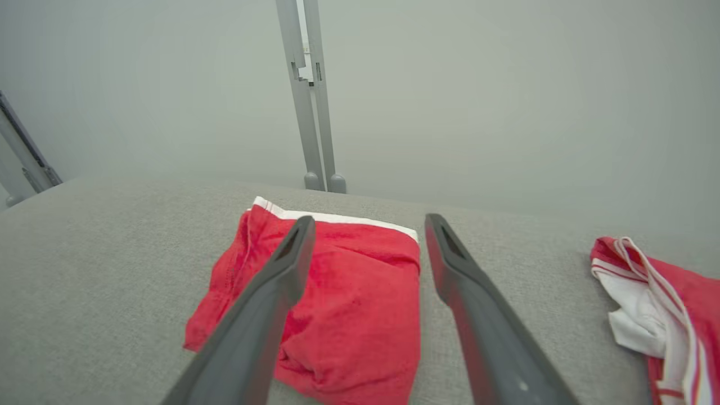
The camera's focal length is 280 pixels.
the spot at pixel (60, 389) range from camera (millimeters): 186
camera range to the spot at pixel (476, 146) (millimeters): 580
viewer distance to the spot at pixel (549, 291) (millimeters): 242
Euclidean the spot at pixel (60, 389)–the spot at pixel (176, 50) (millimeters): 693
additional distance the spot at pixel (176, 50) beyond the spot at pixel (635, 159) (millimeters): 123
